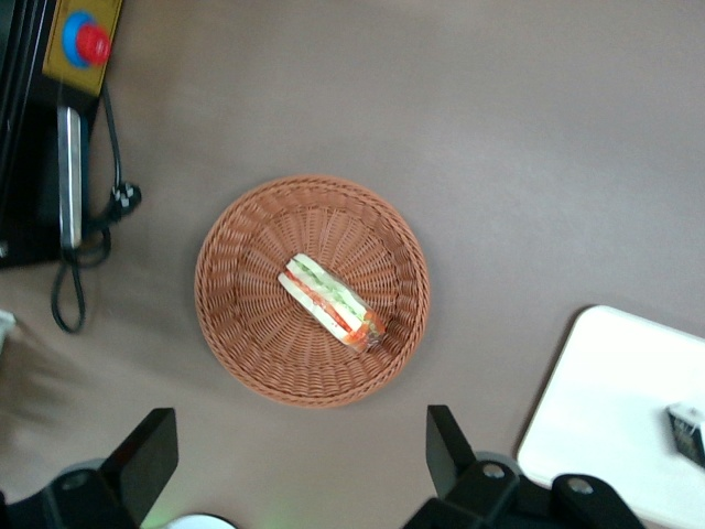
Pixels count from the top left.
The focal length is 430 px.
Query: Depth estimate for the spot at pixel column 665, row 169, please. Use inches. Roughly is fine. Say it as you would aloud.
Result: Twenty-two inches
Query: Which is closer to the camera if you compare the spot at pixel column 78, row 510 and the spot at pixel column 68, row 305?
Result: The spot at pixel column 78, row 510
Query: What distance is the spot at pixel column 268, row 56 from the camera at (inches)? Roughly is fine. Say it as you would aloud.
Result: Twenty-one inches
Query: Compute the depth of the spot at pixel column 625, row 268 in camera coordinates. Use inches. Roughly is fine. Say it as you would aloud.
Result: Twenty-two inches
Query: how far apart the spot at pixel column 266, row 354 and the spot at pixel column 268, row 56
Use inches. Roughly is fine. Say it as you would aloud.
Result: Fifteen inches
